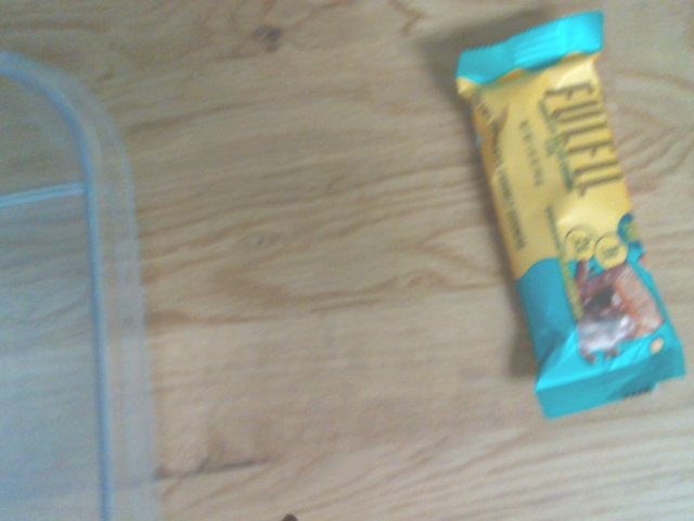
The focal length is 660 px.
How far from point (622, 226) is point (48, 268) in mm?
213

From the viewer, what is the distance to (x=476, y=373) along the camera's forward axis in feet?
0.809

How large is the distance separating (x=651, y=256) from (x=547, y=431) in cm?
7.7

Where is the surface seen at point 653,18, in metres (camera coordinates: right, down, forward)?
(0.122, -0.094, 0.265)

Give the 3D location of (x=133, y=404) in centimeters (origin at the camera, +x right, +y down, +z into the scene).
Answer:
(-8.0, 5.6, 24.6)

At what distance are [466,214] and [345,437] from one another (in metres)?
0.096

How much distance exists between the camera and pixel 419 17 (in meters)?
0.267

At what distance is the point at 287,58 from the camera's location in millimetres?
265

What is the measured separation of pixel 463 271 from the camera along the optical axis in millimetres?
252

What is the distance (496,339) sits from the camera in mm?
248

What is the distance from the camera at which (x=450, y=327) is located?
24.9cm

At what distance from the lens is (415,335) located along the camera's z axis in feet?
0.816

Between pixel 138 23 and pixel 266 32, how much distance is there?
5.2 centimetres

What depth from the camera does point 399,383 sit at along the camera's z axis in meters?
0.246

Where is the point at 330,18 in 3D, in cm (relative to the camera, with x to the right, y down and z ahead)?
(-0.7, -9.5, 26.8)

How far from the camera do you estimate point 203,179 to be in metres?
0.258

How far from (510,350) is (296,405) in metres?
0.083

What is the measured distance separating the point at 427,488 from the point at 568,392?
0.203ft
